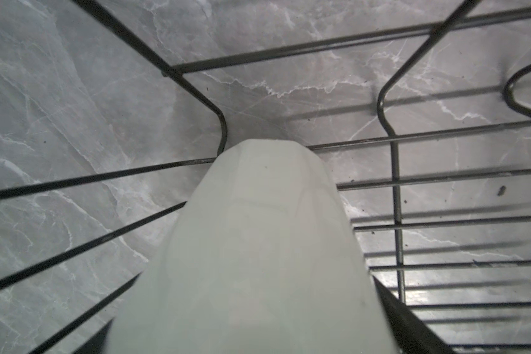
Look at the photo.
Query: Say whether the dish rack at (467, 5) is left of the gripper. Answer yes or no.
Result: No.
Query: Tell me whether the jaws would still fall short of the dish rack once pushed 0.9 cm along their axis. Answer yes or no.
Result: Yes.
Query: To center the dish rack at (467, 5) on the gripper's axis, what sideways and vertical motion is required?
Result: Right: 6.6 cm, then up: 10.1 cm.
